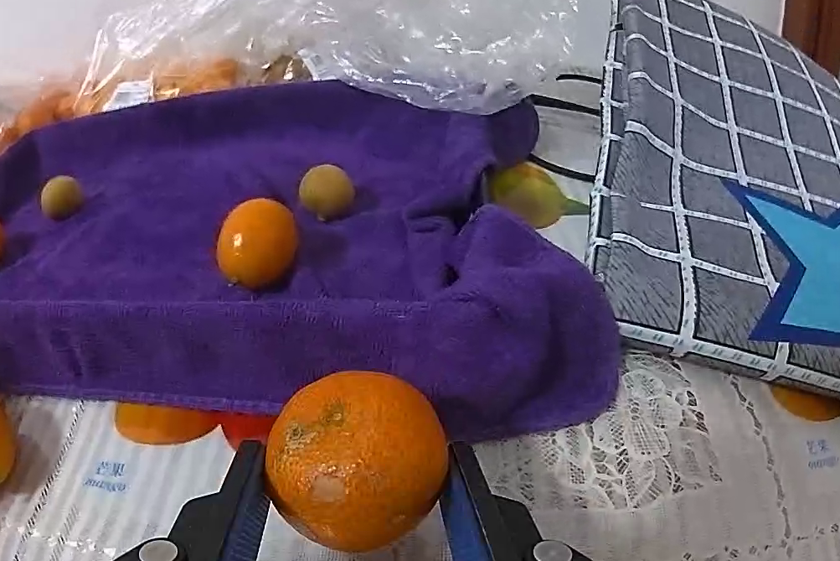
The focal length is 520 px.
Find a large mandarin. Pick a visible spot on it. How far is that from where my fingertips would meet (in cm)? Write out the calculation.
Where the fingertips would meet: pixel (357, 466), depth ≈ 12.9 cm
Large mandarin: pixel (356, 459), depth ≈ 9.9 cm
Forward = object depth − fingertip depth = 9.9 − 12.9 = -3.0 cm
Right of the fingertips ≈ -0.1 cm
Down from the fingertips ≈ -1.0 cm
Distance = √(forward² + right² + down²) = √((-3.0)² + (-0.1)² + (-1.0)²) = 3.2 cm
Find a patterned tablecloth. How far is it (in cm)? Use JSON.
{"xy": [723, 550], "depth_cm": 10.9}
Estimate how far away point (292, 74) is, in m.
0.33
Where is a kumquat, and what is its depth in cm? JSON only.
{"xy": [255, 241], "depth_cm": 19.4}
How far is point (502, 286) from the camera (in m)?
0.14
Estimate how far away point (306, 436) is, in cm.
10.5
